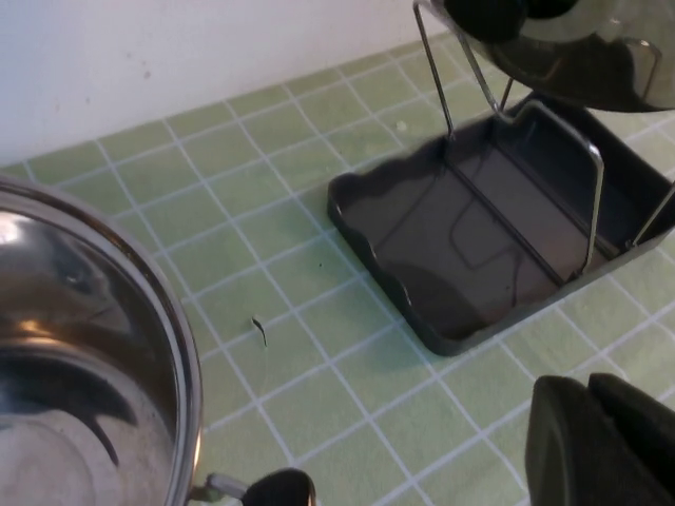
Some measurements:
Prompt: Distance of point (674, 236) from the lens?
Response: Roughly 475 mm

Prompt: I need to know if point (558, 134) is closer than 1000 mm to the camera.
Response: Yes

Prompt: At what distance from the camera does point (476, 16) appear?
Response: Roughly 258 mm

